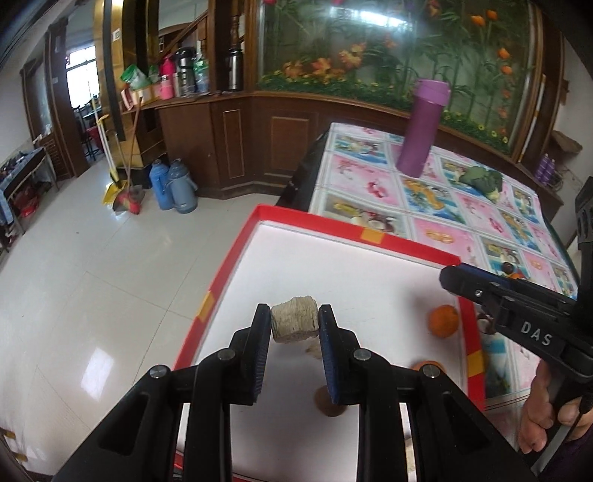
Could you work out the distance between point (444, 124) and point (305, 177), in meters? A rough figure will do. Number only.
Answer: 1.24
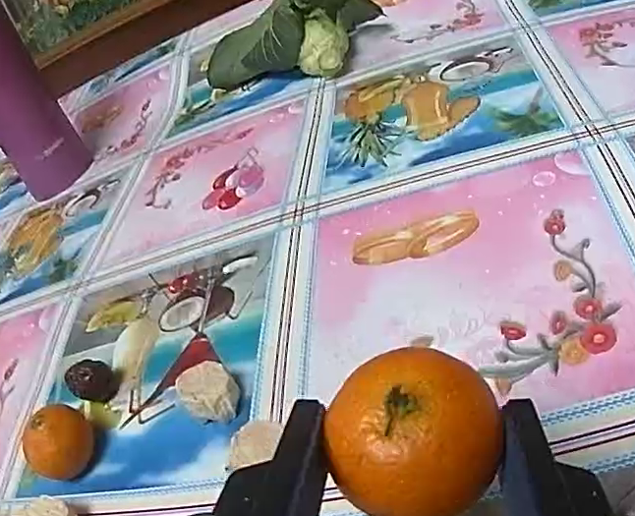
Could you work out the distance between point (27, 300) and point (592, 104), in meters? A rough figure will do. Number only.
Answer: 0.35
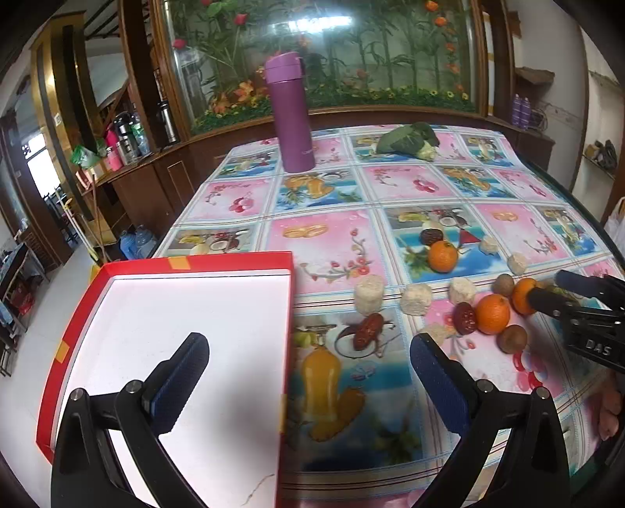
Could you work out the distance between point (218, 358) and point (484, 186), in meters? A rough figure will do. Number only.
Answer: 0.46
